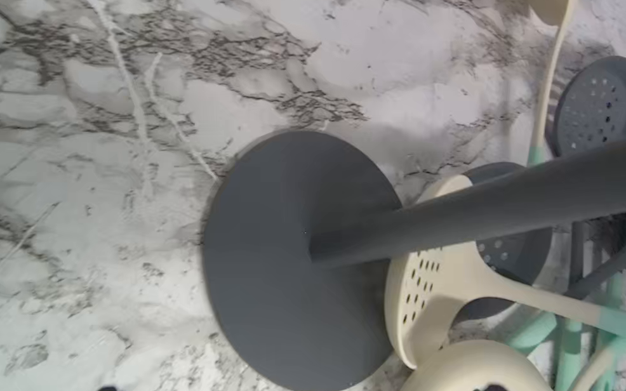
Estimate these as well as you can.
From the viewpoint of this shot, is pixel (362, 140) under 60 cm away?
yes
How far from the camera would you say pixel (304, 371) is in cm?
Measured from the camera, pixel (304, 371) is 23.5 cm away.
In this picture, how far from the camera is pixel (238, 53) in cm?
By my estimate, pixel (238, 53) is 24.6 cm from the camera.
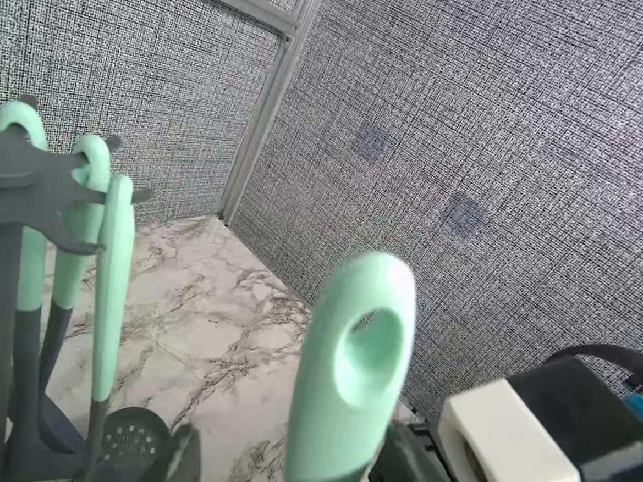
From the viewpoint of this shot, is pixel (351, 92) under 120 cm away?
yes
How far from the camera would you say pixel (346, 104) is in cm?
Measured from the camera, pixel (346, 104) is 78.7 cm away.
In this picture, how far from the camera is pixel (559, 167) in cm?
By my estimate, pixel (559, 167) is 63.9 cm from the camera.
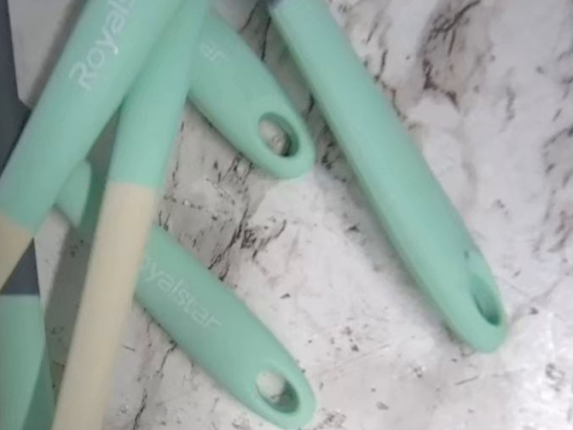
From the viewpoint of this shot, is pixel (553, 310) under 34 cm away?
yes
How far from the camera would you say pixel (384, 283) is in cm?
Measured from the camera, pixel (384, 283) is 17.6 cm away.
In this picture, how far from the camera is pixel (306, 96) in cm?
By my estimate, pixel (306, 96) is 18.1 cm from the camera.
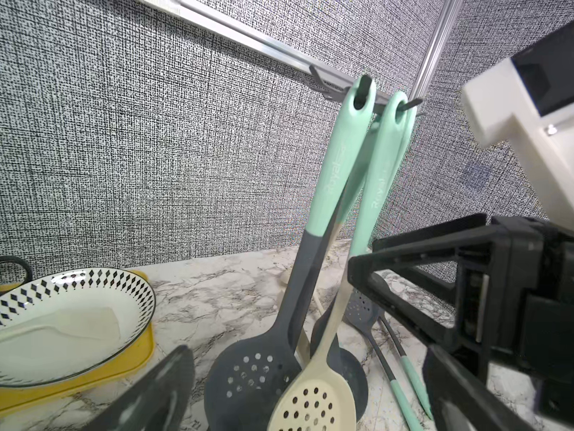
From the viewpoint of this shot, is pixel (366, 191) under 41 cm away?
yes
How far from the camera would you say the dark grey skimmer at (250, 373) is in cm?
Measured from the camera, the dark grey skimmer at (250, 373) is 23.8 cm away.
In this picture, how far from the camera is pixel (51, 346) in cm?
By my estimate, pixel (51, 346) is 35.0 cm from the camera.
